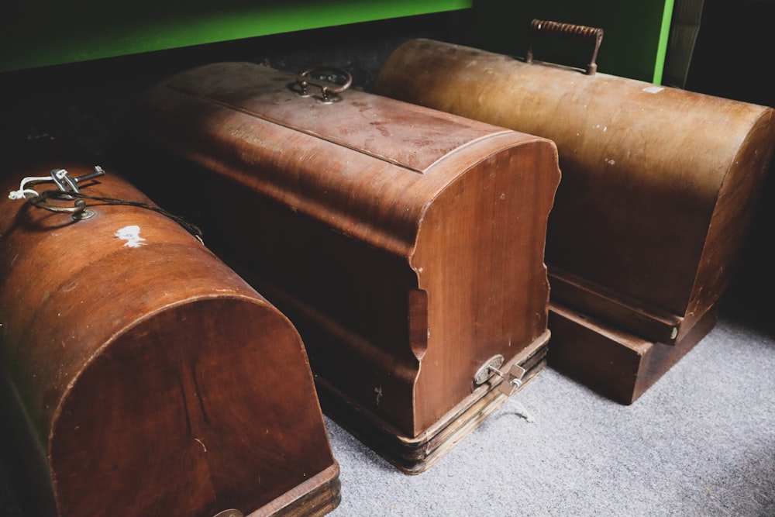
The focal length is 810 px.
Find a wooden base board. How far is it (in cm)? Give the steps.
Position in the image: (439, 432)
Opposite edges: (355, 436), (545, 364)
Size in the image = √((545 - 355)² + (436 - 364)²) = 203 px
Physical size ≈ 23.5 cm
Depth = focal length · physical size / size in the image = 810 · 23.5 / 203 = 93.8 cm
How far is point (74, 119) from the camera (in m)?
1.079
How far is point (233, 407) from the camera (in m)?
0.751
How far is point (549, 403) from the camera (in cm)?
100.5
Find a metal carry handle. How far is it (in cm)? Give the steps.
Position in the image: (566, 34)
Opposite edges: (530, 30), (599, 44)
Size in the image = √((599 - 530)² + (44 - 30)²) = 70 px
Physical size ≈ 8.9 cm
Depth = focal length · physical size / size in the image = 810 · 8.9 / 70 = 103.0 cm
